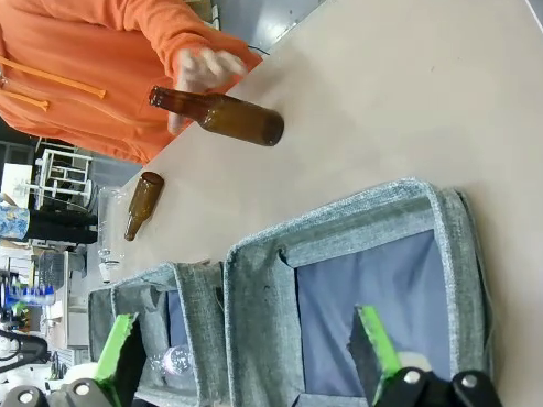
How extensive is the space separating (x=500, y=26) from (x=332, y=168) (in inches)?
10.14

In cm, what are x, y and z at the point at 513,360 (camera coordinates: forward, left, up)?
(27.5, -20.9, -13.2)

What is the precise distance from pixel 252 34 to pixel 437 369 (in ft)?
7.93

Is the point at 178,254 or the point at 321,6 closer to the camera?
the point at 178,254

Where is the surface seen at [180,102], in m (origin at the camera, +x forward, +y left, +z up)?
(0.491, 0.117, 0.130)

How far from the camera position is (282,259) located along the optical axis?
1.649ft

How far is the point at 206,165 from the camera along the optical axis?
72.8 cm

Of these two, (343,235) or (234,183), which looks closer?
(343,235)

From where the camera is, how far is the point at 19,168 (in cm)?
459.5

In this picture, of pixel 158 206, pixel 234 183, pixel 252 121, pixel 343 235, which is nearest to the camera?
pixel 343 235

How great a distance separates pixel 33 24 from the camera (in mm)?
653

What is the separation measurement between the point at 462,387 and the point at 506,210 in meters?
0.27

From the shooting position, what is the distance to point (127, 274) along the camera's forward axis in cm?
100.5

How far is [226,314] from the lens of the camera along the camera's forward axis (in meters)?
0.46

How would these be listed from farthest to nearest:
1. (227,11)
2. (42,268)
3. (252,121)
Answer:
(227,11)
(42,268)
(252,121)

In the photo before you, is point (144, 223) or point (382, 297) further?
point (144, 223)

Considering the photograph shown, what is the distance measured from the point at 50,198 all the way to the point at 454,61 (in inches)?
224.17

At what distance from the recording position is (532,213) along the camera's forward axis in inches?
11.19

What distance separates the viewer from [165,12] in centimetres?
62.1

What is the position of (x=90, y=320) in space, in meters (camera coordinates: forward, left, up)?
(0.989, 0.497, -0.328)

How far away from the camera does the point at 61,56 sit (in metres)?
0.71

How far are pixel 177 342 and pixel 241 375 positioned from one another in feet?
1.05

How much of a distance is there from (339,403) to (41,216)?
474.9 centimetres
